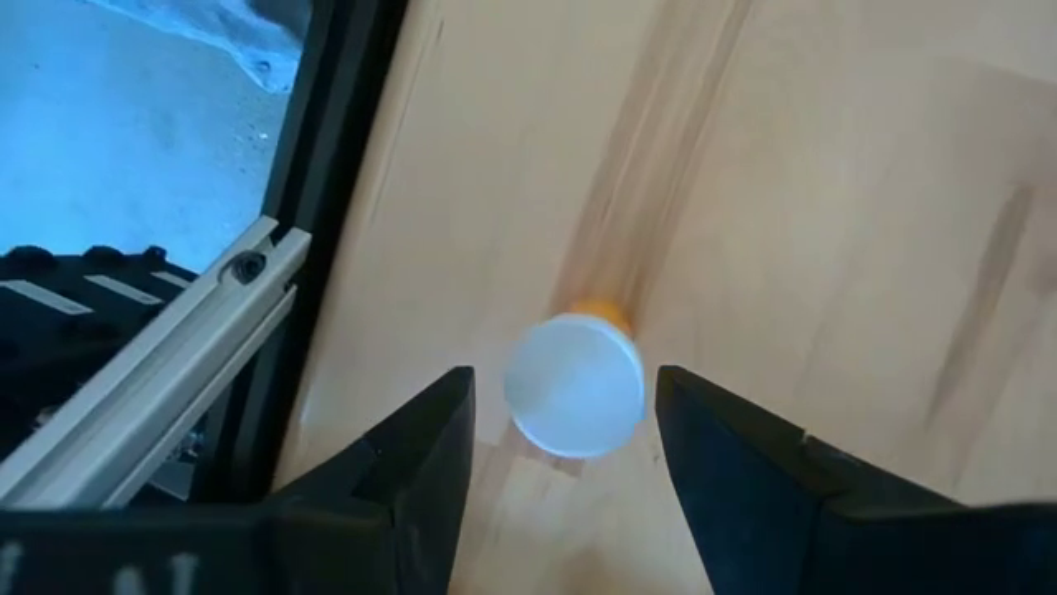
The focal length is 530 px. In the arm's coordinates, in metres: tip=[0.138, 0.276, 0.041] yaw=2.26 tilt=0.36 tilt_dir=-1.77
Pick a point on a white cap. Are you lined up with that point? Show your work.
White cap: at (573, 382)
Where the gripper would land: (579, 384)
Error right in the image ≈ 0.000 m
Error up in the image ≈ 0.004 m
Image right, in the arm's axes = (cos(yaw), sin(yaw)) = (cos(2.26), sin(2.26)) = (-0.636, 0.772)
Image up, in the arm's axes = (-sin(yaw), cos(yaw)) = (-0.772, -0.636)
Move = error right · image right + error up · image up = 0.000 · (-0.636, 0.772) + 0.004 · (-0.772, -0.636) = (-0.003, -0.003) m
New position = tip + move = (0.138, 0.276) + (-0.003, -0.003) = (0.135, 0.273) m
Distance to move = √((-0.003)² + (-0.003)²) = 0.004 m
Lined up (within 0.02 m)? 0.004 < 0.02, so yes
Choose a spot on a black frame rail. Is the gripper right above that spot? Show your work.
Black frame rail: at (329, 182)
Where the gripper would land: (579, 384)
Error right in the image ≈ -0.086 m
Error up in the image ≈ 0.050 m
Image right, in the arm's axes = (cos(yaw), sin(yaw)) = (cos(2.26), sin(2.26)) = (-0.636, 0.772)
Image up, in the arm's axes = (-sin(yaw), cos(yaw)) = (-0.772, -0.636)
Move = error right · image right + error up · image up = -0.086 · (-0.636, 0.772) + 0.050 · (-0.772, -0.636) = (0.016, -0.098) m
New position = tip + move = (0.138, 0.276) + (0.016, -0.098) = (0.154, 0.178) m
Distance to move = √(0.016² + (-0.098)²) = 0.099 m
Lined up (within 0.02 m)? 0.099 ≥ 0.02, so no
